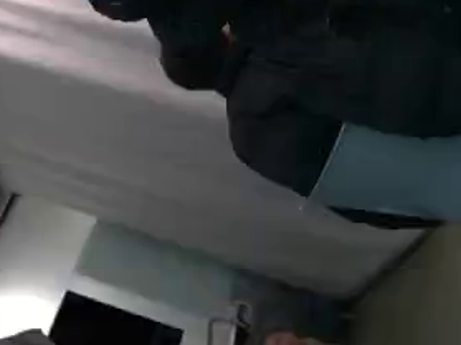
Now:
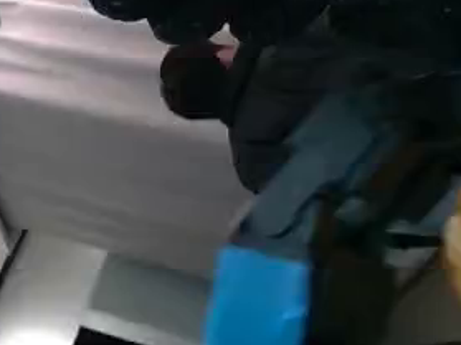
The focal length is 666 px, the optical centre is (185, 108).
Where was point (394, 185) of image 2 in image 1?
moved
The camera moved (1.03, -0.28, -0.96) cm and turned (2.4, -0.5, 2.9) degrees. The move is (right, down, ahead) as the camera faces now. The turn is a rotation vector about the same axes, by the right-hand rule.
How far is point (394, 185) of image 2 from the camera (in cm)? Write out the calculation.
Match in image 1: it moved, so can't triangulate
Depth: about 17.2 cm
